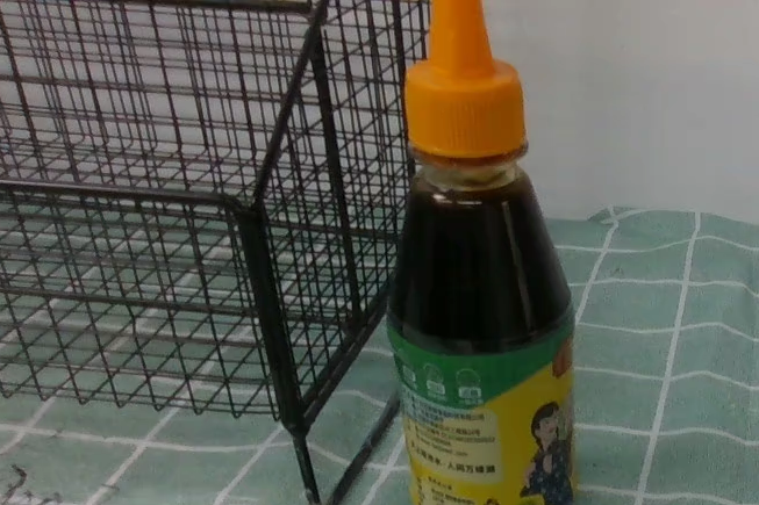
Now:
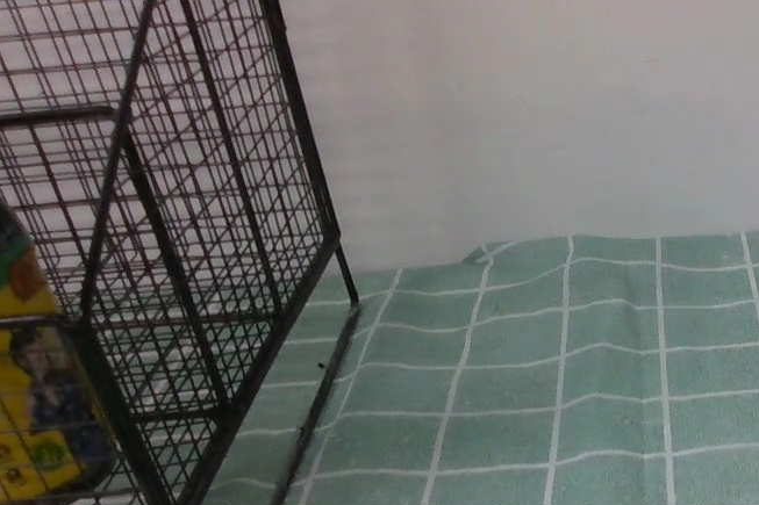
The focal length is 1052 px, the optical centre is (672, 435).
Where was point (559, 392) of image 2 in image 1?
[669, 364]
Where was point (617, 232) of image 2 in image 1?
[746, 217]
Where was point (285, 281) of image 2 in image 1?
hidden
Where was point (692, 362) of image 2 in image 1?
out of view
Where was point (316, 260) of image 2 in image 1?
hidden
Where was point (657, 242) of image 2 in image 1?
out of view
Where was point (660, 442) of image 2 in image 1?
out of view
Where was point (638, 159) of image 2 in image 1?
out of view
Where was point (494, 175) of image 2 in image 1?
[637, 140]
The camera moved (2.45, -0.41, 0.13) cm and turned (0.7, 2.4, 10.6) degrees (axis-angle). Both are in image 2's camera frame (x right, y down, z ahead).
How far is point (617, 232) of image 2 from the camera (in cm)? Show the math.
In image 1: (746, 217)
Lens distortion: small
With the camera's turn undone = (746, 217) rotated by (-0.7, -2.4, -10.6) degrees = (662, 225)
Shift in x = 662 − 617 = 45 px
Pixels from centre = 662 − 672 = -10 px
Depth = (focal length × move right − pixels from centre × move ahead) ÷ shift = (1052 × 2.45 − (-10) × 0.13) ÷ 45 = (2577.4 − (-1.3)) ÷ 45 = 2578.7 ÷ 45 = 57.3 cm
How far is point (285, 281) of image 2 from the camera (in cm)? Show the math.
In image 1: hidden, so can't triangulate
Depth by eye ≈ 48.5 cm
